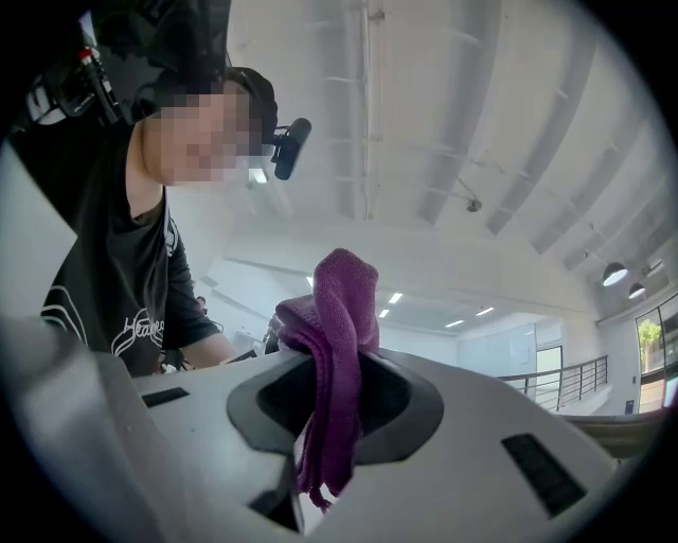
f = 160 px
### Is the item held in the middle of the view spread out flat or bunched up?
It is bunched up and hanging in folds.

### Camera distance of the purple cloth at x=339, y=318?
Approximately 10 centimetres.

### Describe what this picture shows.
A fisheye view shows a purple cloth held in a gripper, with a person in a black shirt and cap at the left and a bright white room with a beamed ceiling behind.

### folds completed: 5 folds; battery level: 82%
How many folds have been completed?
5 folds have been completed.

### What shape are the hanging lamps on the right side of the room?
Rounded domes

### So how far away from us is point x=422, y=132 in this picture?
Approximately 158 centimetres.

